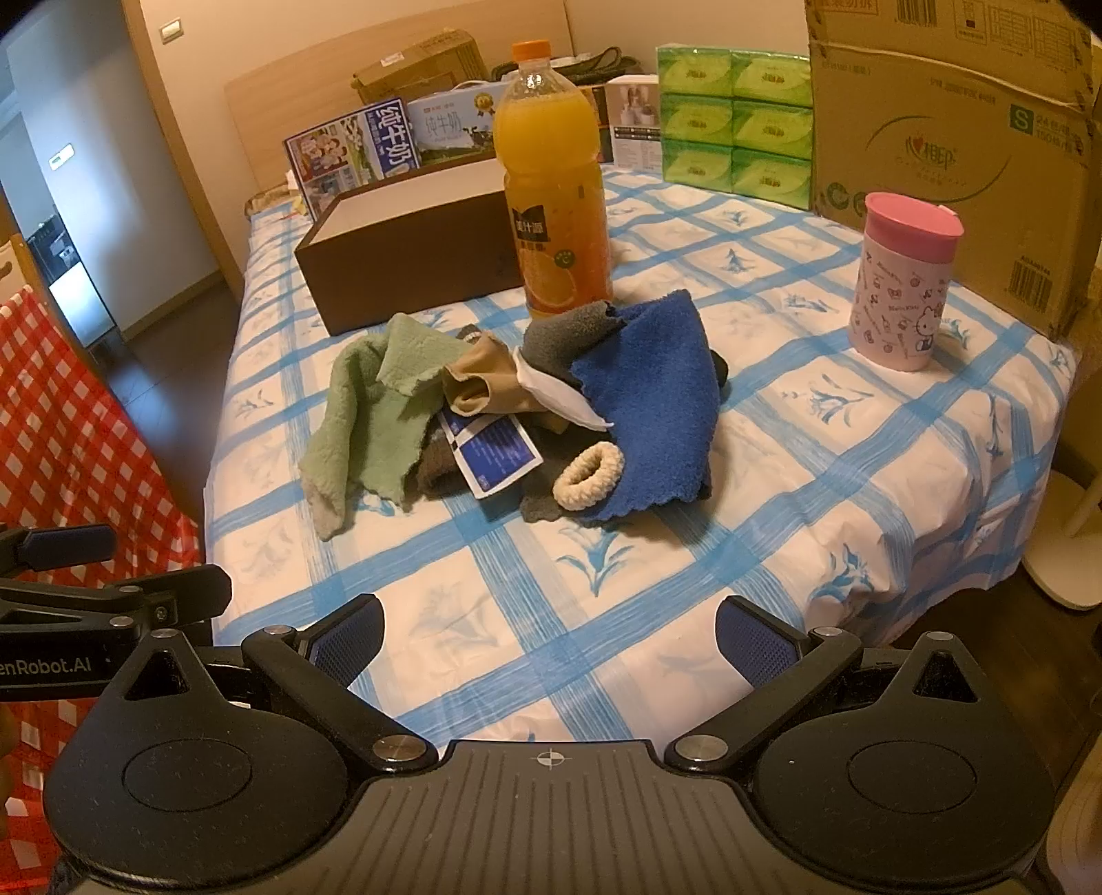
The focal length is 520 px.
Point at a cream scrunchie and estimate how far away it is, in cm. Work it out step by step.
Pixel: (591, 476)
Endpoints: (561, 506), (618, 449)
Size in pixels = sqrt((618 - 561)**2 + (506 - 449)**2) = 81 px
Real size ~ 4.9 cm
Depth = focal length * real size / size in pixels = 520 * 4.9 / 81 = 31.5 cm
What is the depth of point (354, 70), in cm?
129.7
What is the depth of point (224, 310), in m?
2.156
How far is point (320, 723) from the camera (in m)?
0.065
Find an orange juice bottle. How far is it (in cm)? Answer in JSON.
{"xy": [545, 125], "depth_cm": 33.8}
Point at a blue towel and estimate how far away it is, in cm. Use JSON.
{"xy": [648, 377], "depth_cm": 33.0}
